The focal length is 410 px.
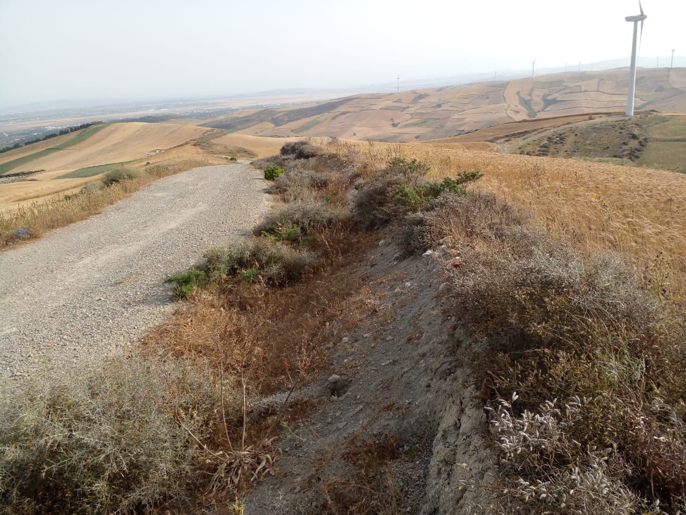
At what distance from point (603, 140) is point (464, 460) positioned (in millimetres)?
52949

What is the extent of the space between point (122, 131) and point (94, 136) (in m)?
4.34

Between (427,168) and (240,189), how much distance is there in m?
8.37

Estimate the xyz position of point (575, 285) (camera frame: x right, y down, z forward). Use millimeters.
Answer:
(1448, 172, 2525)

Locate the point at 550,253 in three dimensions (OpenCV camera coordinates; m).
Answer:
(1.71, -0.03, 3.35)

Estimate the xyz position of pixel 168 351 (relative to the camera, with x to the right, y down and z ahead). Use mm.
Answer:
(-2226, 1193, 5184)

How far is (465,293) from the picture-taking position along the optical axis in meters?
3.09

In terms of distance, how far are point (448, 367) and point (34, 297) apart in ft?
25.1

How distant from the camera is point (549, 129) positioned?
171ft

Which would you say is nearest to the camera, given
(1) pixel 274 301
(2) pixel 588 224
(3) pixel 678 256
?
(3) pixel 678 256

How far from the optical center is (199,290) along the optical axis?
7.08 m

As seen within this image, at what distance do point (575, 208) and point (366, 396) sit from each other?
414 cm

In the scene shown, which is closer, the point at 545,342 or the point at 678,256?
the point at 545,342

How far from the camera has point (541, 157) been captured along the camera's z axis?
52.1ft

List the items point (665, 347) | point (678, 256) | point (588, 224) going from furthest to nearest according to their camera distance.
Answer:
point (588, 224)
point (678, 256)
point (665, 347)

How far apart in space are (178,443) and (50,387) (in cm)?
114

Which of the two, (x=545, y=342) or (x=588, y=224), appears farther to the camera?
(x=588, y=224)

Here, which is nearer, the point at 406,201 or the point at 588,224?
the point at 588,224

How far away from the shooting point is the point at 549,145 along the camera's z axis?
144ft

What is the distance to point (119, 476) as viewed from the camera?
2.96m

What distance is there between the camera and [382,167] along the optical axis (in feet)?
39.5

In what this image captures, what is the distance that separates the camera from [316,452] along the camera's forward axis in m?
3.33

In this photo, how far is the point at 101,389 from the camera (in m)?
3.31
